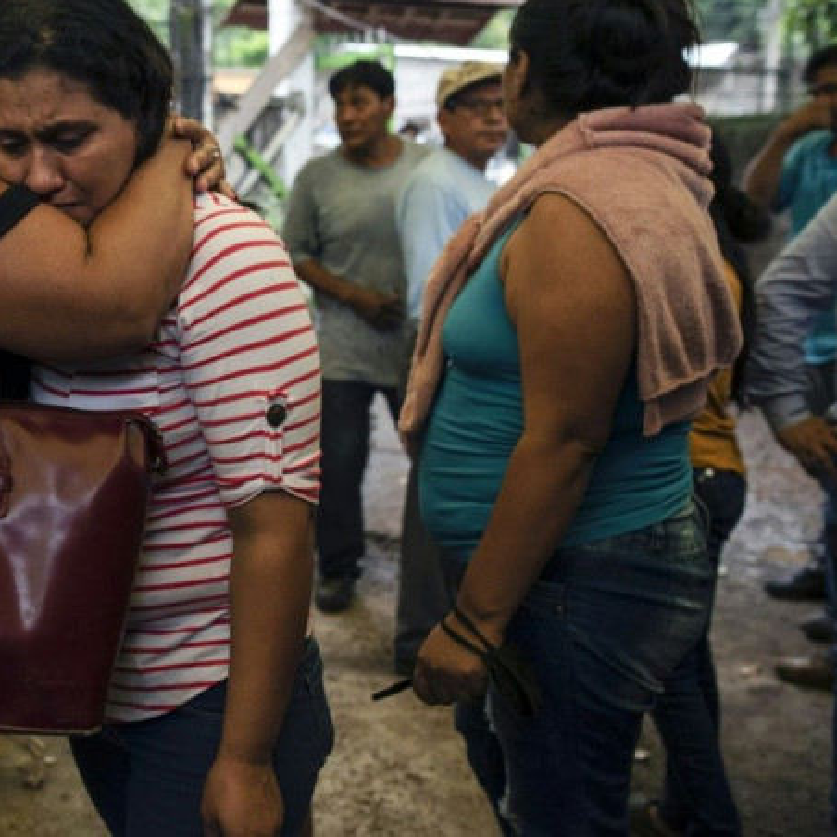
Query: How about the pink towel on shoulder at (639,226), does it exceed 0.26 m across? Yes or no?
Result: yes
